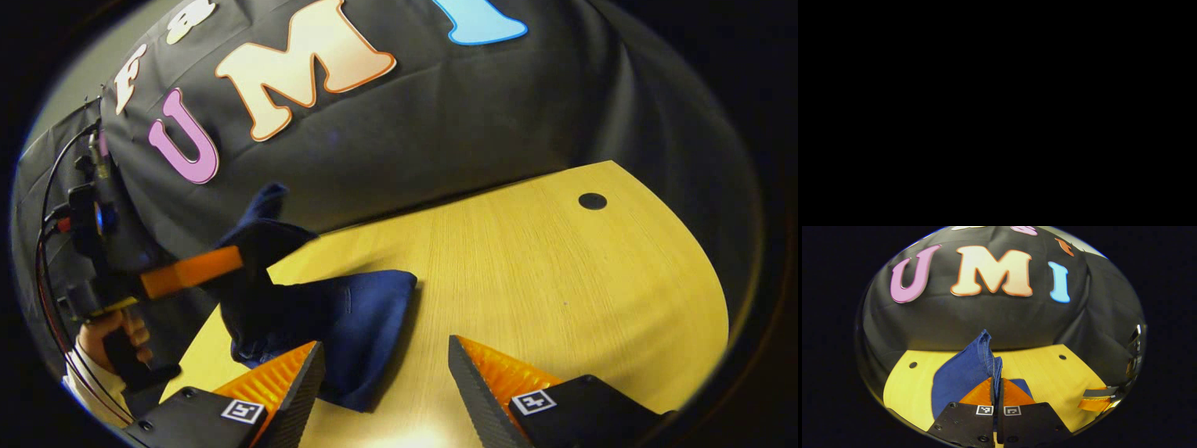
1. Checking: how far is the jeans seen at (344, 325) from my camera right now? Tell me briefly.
The distance from the camera to the jeans seen at (344, 325) is 13.0in.
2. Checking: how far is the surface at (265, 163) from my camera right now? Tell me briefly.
The distance from the camera to the surface at (265, 163) is 21.9in.
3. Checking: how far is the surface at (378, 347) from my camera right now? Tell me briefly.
The distance from the camera to the surface at (378, 347) is 11.6in.
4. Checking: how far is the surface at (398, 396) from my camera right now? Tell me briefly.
The distance from the camera to the surface at (398, 396) is 9.2in.
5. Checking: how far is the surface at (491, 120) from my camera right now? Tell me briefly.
The distance from the camera to the surface at (491, 120) is 17.3in.
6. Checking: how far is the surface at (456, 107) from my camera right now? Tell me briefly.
The distance from the camera to the surface at (456, 107) is 17.3in.
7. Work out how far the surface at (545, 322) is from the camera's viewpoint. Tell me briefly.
From the viewpoint of this photo, the surface at (545, 322) is 9.4in away.
